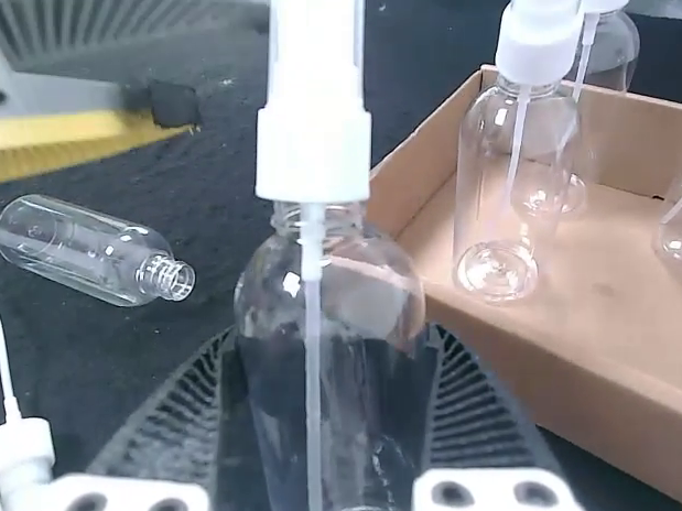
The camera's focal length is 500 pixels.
Operator: Please tell me whether point column 119, row 390 or point column 197, row 410 is farther from the camera.
Robot: point column 119, row 390
Operator: Given 16 cm, is point column 645, row 278 nearer the camera than that? (yes/no)
Robot: no
Operator: Point column 275, row 143 — depth? In centimetres, please. Round it.
Robot: 9
Operator: Let me know the depth of point column 157, row 486. In centimetres, please. Round it.
Robot: 8
Operator: i need the depth for point column 57, row 224
In centimetres, please. Round it.
Robot: 24
Operator: How far apart, point to point, are point column 57, row 224 and point column 157, row 486? In centimetres, please. Round it.
Robot: 20
Operator: Depth of point column 161, row 304 from the viewer? In centimetres, please. Round it.
Robot: 25
Operator: Estimate the real-world distance between point column 119, row 390 and point column 197, row 410. In centimetres, please. Round it.
Robot: 15
